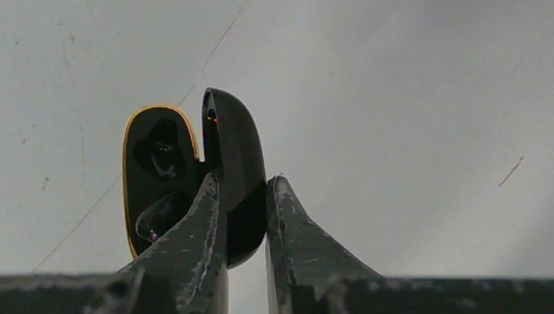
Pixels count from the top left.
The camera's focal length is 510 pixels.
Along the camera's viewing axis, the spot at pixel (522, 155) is 13.5 in out.
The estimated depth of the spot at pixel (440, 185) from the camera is 13.2 in.
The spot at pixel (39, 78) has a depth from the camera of 11.0 in.
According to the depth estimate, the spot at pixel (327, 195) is 12.6 in from the camera.
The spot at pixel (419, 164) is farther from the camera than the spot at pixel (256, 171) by 7.4 in.
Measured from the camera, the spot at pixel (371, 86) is 12.5 in away.
